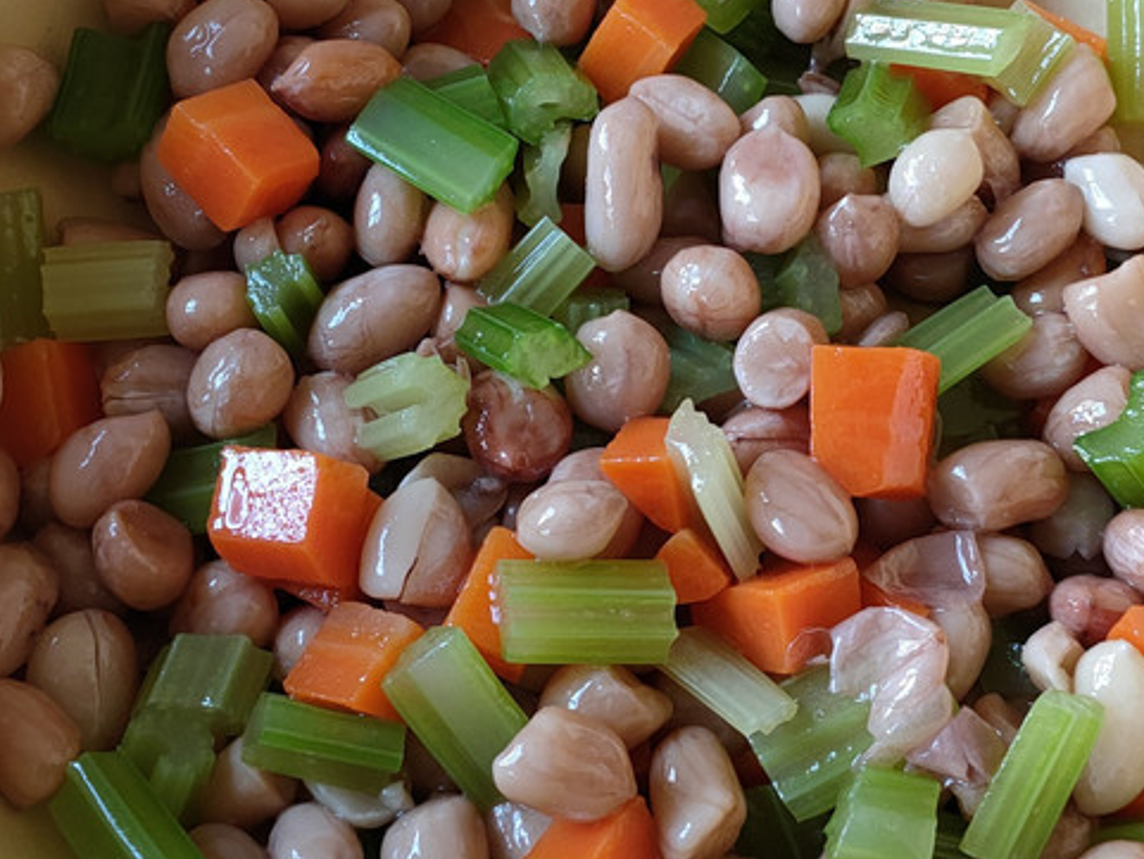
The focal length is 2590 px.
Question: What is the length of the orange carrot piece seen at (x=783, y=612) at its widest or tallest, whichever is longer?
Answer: around 2.0 cm

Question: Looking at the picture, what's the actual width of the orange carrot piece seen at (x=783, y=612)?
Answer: It measures about 1.2 cm.

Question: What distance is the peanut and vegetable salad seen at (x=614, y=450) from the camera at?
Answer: The camera is 30.7 cm from the peanut and vegetable salad seen at (x=614, y=450).

